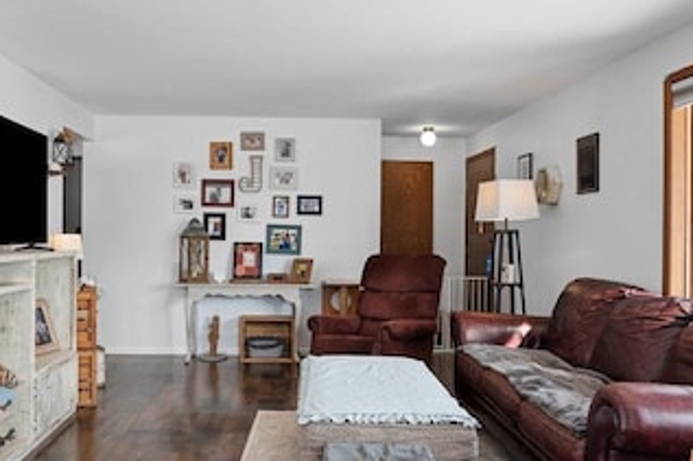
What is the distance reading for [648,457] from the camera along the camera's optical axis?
7.45ft

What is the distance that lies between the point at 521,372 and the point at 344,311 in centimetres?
282

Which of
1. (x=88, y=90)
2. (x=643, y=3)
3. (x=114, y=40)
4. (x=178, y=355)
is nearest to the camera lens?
(x=643, y=3)

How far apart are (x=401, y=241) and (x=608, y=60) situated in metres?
3.65

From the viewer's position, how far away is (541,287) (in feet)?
18.3

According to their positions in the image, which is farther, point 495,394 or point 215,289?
point 215,289

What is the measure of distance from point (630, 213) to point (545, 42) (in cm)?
117

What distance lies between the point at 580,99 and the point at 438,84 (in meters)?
1.02

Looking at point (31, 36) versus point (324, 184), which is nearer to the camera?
point (31, 36)

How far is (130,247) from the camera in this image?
6231mm

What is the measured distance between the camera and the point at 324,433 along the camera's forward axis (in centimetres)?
259

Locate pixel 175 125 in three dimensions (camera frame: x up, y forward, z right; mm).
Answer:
(997, 6285, -1636)

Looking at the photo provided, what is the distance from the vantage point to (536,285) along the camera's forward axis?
568cm

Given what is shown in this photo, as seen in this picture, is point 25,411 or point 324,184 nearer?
point 25,411

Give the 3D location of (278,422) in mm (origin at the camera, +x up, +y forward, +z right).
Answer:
(-1185, 4077, -424)

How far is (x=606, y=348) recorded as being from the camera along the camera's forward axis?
3500 millimetres

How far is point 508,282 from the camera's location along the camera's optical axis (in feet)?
18.1

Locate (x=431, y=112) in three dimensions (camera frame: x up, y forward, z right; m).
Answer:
(1.08, 6.18, 0.77)

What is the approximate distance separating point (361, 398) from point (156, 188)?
4.10 meters

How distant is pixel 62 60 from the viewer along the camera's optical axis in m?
4.32

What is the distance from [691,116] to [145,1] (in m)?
2.92

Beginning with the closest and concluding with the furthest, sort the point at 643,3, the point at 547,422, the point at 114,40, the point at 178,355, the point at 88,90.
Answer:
the point at 547,422
the point at 643,3
the point at 114,40
the point at 88,90
the point at 178,355

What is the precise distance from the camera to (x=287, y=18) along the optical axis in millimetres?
3465
